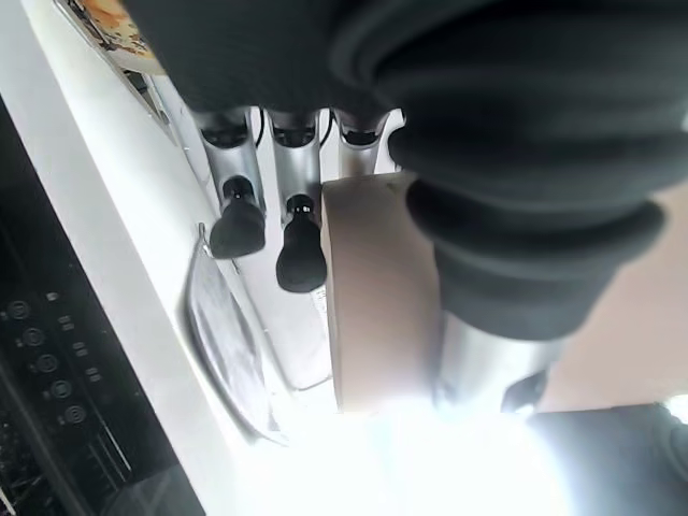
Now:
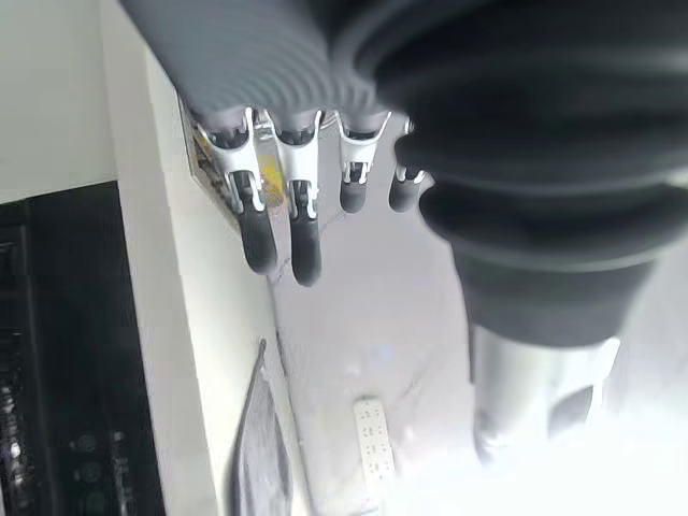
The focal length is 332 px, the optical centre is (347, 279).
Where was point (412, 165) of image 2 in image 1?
on the gripper
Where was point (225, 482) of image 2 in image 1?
[179, 314]
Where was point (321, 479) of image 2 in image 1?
[293, 357]
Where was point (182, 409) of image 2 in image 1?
[109, 245]
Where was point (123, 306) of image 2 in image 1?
[10, 161]
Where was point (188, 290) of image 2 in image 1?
[78, 122]
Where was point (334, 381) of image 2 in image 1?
hidden
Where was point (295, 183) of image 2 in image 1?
moved
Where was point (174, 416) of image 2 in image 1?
[103, 254]
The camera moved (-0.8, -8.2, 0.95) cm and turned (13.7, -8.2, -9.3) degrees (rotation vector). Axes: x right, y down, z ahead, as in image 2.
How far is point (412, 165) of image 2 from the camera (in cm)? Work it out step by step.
Same point in image 1: it moves with the camera, so can't triangulate
Depth ≈ 6.3 cm
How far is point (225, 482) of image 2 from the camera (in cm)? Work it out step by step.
Same point in image 1: (179, 314)
Lens distortion: small
Without the rotation = (179, 314) rotated by (-13.7, 8.2, 9.3) degrees = (219, 369)
Disparity in y = 369 - 482 = -113 px
Pixels from centre = 369 - 279 = 90 px
Depth = (focal length × move down - pixels from centre × move ahead) / disparity = (332 × (-8.2) - 90 × 0.95) / (-113) = (-2722.4 - 85.5) / (-113) = -2807.9 / (-113) = 24.8 cm
